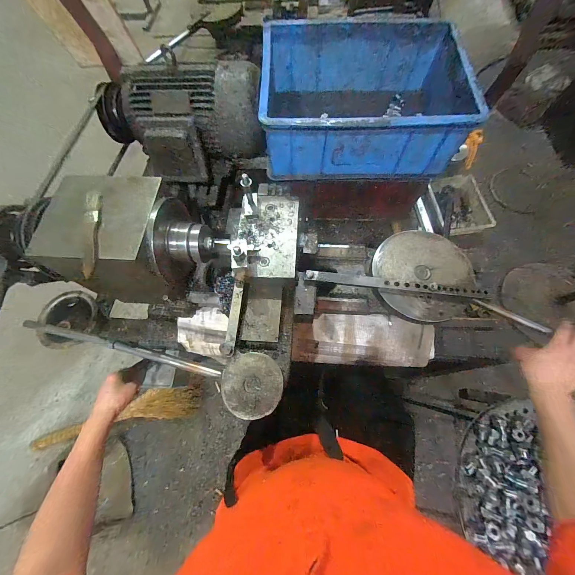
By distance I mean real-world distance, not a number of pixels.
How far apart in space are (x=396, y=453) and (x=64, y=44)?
135.4 centimetres

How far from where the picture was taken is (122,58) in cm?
73.4

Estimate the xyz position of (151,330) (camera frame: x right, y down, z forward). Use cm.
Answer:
(-34.7, 10.9, 69.0)

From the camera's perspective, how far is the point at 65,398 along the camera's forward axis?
1336 millimetres

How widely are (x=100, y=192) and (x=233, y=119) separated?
0.326m

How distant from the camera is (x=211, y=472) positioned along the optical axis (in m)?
1.199

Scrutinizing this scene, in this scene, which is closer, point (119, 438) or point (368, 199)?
point (368, 199)

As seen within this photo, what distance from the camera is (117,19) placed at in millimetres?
666

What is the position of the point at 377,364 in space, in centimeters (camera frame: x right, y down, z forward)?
(20.0, 17.1, 60.1)

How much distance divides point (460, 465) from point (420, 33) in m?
0.907

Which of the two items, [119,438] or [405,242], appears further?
[119,438]

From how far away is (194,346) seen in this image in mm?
654

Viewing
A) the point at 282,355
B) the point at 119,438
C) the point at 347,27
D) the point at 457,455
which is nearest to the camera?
the point at 282,355

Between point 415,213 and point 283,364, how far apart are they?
0.567 metres

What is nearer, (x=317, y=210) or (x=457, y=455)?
(x=457, y=455)

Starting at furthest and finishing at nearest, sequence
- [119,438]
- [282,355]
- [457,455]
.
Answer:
[119,438], [457,455], [282,355]

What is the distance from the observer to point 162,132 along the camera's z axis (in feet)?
1.901

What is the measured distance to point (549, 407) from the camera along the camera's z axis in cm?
40.7

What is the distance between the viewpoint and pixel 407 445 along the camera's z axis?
588mm

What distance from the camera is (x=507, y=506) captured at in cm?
48.0

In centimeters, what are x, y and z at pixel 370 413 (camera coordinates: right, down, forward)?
(19.6, 29.7, 63.4)

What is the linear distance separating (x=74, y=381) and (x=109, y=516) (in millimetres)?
632

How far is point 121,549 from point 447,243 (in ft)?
5.292
